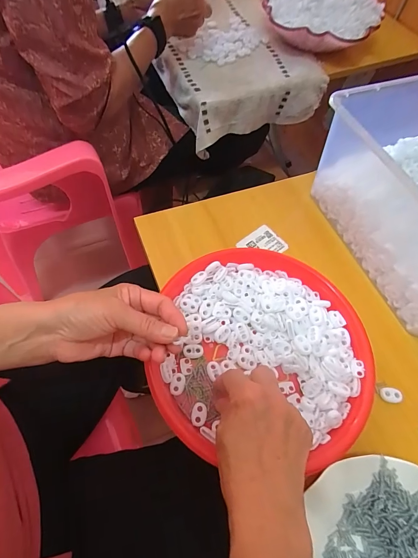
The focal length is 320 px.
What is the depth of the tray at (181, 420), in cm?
35.0
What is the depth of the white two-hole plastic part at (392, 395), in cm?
34.8
